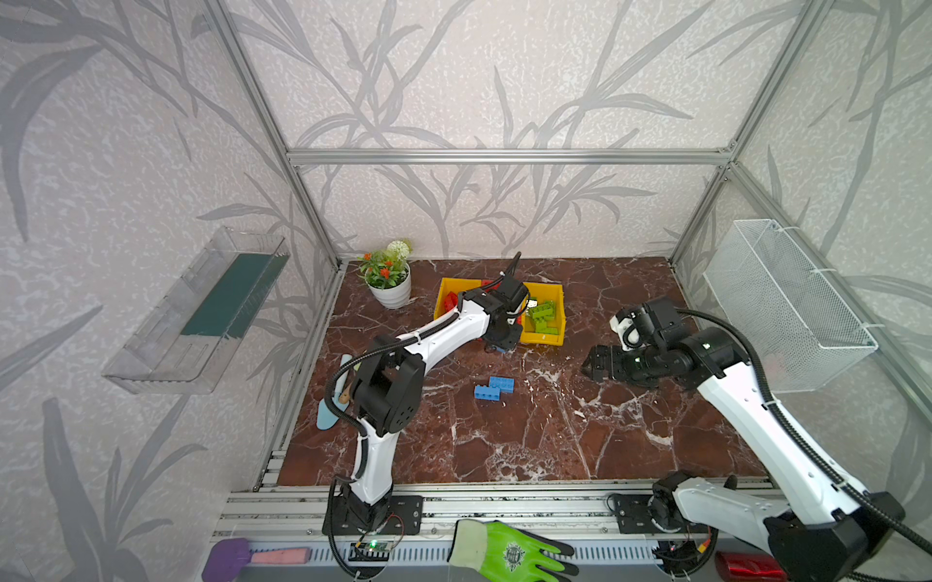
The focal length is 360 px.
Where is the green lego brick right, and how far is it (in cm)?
(541, 327), 102.4 cm
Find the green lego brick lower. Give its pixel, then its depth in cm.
(542, 313), 104.1 cm
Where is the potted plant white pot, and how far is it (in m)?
(397, 297), 1.049 m
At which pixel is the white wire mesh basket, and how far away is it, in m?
(796, 326), 0.645 m
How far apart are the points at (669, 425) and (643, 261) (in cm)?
57.8
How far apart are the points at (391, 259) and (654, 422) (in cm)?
81.4
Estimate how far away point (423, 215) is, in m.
1.135
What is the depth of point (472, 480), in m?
0.796
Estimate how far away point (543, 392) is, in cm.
93.1
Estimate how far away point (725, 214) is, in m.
1.024
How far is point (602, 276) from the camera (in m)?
1.192
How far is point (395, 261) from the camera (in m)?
1.037
